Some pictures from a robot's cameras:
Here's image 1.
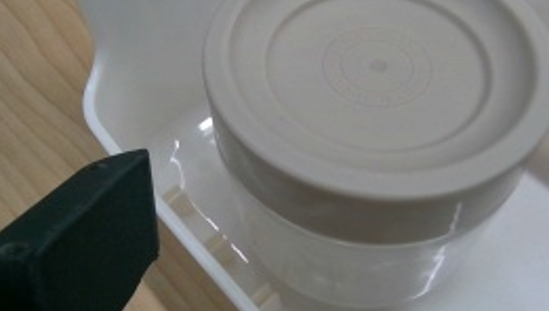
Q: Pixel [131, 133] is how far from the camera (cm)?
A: 17.8
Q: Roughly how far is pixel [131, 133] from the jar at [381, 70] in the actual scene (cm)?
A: 10.9
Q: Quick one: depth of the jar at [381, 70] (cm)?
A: 10.3
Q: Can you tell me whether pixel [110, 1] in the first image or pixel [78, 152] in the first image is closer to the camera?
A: pixel [110, 1] in the first image
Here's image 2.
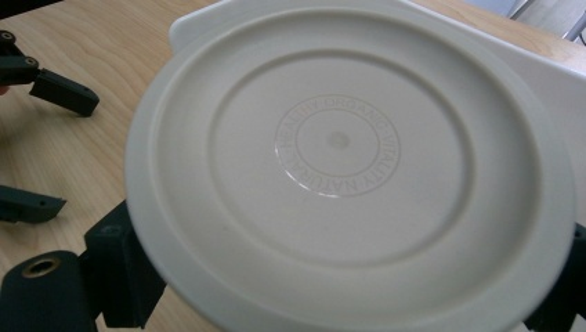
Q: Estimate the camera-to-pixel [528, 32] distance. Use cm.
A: 34.0
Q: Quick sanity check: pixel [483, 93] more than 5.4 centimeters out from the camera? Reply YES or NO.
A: YES
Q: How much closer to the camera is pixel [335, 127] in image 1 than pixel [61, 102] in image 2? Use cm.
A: 14.0
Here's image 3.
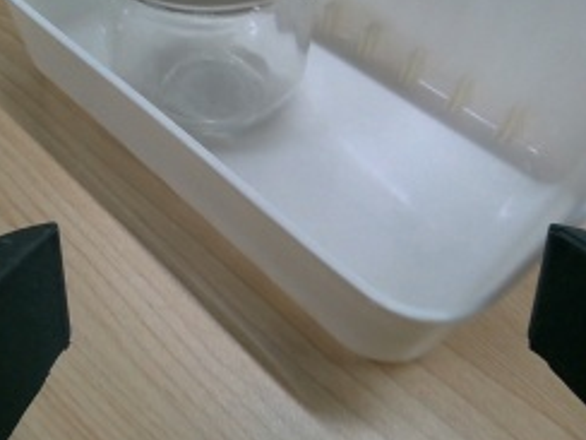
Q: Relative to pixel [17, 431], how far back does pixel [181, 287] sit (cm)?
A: 3.3
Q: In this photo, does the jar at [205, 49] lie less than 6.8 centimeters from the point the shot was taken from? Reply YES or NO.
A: NO
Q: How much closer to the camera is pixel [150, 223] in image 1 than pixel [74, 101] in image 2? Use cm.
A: 14.5
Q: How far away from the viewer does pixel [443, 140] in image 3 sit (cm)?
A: 23.5
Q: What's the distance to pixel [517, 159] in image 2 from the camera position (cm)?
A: 7.4
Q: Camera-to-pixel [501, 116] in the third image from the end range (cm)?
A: 9.0
